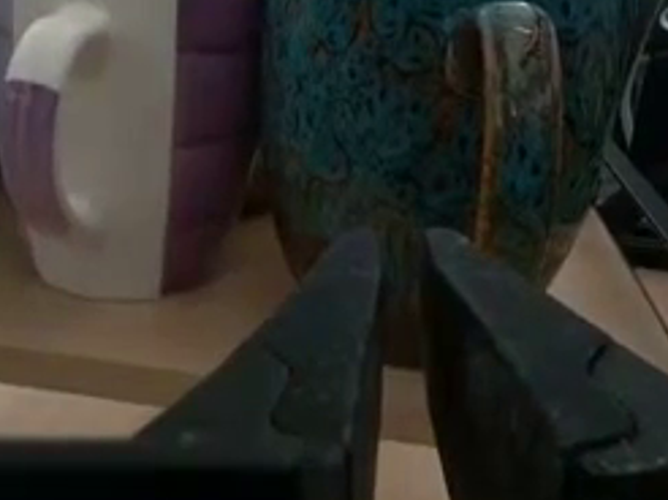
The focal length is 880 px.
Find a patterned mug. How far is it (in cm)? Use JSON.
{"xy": [452, 50], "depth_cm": 19.1}
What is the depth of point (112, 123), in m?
0.234
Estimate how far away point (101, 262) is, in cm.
25.3
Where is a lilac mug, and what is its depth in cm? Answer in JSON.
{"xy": [120, 12], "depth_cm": 22.7}
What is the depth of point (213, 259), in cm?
27.8
